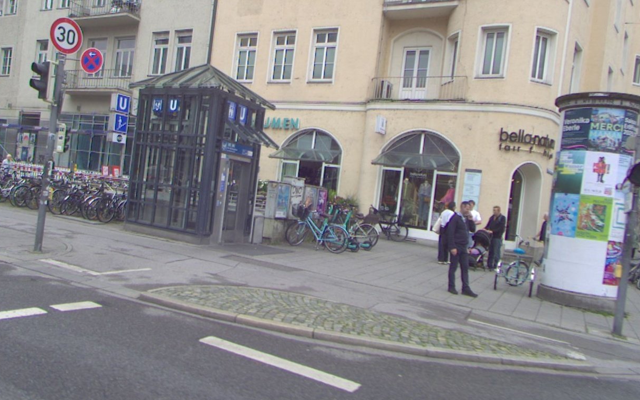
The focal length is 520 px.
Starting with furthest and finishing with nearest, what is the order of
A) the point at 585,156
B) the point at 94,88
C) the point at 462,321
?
1. the point at 94,88
2. the point at 585,156
3. the point at 462,321

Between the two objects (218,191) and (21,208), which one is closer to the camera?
(218,191)

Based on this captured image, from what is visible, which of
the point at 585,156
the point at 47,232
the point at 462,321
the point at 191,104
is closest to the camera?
the point at 462,321

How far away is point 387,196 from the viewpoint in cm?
2279

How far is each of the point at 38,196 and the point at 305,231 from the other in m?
7.89

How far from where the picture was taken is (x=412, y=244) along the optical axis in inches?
744

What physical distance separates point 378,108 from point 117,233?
1181cm

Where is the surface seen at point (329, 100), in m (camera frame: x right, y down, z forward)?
(0.35, -4.01, 21.79)

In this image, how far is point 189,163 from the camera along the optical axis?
11984 mm

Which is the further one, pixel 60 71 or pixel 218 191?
pixel 60 71

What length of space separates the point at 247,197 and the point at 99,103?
18378 mm

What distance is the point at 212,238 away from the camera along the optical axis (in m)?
11.9

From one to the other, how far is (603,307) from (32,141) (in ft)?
99.1

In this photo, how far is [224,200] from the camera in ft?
39.8

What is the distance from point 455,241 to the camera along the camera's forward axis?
10.3 metres

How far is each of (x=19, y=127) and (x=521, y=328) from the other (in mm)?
30976

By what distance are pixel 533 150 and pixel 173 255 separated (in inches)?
540

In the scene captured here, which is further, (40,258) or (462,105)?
(462,105)

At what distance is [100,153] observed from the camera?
2666 cm

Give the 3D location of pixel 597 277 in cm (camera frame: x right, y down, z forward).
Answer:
(536, 145, 1092)

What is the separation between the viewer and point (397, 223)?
65.7 feet

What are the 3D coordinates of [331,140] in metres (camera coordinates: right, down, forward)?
(0.42, -2.43, 22.05)

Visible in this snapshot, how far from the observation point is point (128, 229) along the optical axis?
1242 cm
